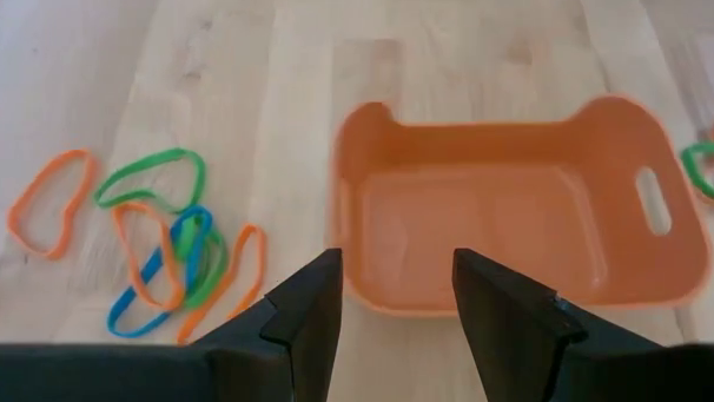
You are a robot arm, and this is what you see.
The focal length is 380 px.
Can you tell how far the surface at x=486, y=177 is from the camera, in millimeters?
226 millimeters
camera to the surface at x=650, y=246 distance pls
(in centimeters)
17.5 centimeters
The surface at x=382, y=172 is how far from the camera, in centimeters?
22.5 centimeters
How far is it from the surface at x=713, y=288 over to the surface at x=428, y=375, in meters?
0.162 meters
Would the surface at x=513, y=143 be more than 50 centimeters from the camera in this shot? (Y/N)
N
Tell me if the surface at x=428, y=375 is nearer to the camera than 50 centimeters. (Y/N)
Y
